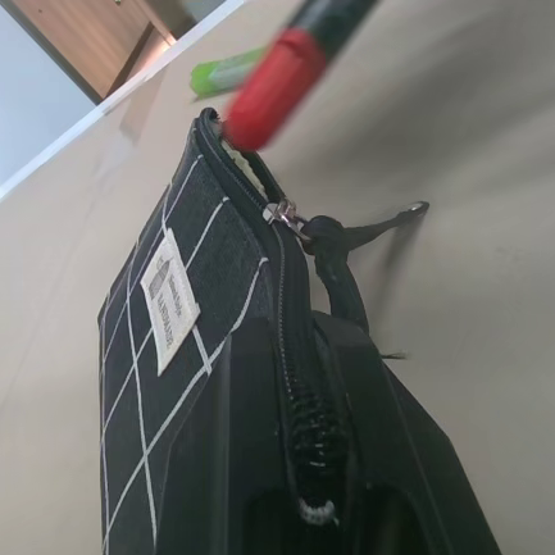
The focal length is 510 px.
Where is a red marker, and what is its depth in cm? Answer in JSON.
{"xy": [301, 54], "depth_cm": 13.5}
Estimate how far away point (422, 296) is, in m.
0.154
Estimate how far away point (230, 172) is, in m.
0.150
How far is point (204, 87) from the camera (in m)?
0.426
